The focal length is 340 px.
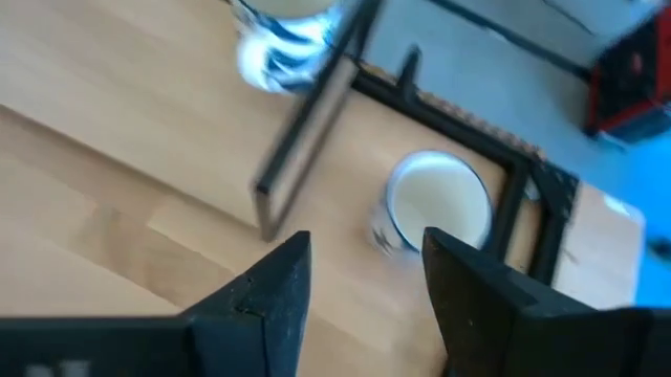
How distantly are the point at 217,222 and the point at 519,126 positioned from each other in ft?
4.786

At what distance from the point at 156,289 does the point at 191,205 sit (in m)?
0.081

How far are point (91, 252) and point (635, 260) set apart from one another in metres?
0.572

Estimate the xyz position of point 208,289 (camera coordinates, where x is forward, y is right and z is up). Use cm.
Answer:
(30.9, -11.6, -9.2)

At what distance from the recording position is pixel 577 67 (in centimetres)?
160.6

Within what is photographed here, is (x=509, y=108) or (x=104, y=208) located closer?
(x=104, y=208)

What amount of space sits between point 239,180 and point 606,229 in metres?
0.414

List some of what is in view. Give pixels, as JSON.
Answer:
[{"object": "cream-inside mug", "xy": [435, 204]}]

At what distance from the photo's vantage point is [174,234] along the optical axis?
1.047ft

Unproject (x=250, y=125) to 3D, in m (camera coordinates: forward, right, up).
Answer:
(0.313, -0.078, 0.059)

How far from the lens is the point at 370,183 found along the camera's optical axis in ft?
1.198

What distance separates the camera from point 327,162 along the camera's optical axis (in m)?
0.364

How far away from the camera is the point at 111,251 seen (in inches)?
12.04

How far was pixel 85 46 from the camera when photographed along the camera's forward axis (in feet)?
1.025

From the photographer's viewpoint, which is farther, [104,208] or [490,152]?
[490,152]

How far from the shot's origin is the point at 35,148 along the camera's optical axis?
32.2 cm

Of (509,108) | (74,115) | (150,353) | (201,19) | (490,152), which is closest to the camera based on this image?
(150,353)

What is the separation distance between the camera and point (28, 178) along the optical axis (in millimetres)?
313
